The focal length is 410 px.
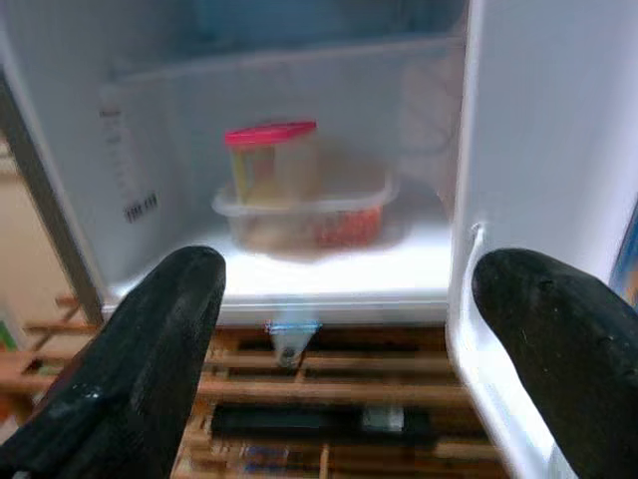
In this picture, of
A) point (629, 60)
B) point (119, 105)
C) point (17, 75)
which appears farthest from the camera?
point (119, 105)

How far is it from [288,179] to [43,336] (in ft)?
0.958

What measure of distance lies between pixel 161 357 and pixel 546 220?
183mm

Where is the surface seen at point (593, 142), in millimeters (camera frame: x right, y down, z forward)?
(118, -39, 170)

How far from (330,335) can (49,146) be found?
283 millimetres

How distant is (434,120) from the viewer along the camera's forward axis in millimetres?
452

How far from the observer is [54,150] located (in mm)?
328

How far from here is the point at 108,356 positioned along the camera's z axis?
0.195ft

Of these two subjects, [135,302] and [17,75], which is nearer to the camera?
[135,302]

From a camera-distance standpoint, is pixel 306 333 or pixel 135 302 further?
pixel 306 333

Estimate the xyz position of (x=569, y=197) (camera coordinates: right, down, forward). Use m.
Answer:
(0.116, -0.017, 0.182)

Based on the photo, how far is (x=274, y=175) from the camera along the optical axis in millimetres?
364

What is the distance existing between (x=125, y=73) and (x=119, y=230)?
16.0 cm

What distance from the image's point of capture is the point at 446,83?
16.59 inches

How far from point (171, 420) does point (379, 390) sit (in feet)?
0.860

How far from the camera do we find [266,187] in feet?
1.224

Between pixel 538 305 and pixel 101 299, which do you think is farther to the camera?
pixel 101 299

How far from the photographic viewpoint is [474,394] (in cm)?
19.0

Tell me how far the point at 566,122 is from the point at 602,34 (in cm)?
3.3

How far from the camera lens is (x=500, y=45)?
0.516ft

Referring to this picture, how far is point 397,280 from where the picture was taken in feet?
1.179

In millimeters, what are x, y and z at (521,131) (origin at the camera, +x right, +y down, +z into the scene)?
(88, -44, 171)

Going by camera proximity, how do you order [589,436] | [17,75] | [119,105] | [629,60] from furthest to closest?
[119,105], [17,75], [629,60], [589,436]
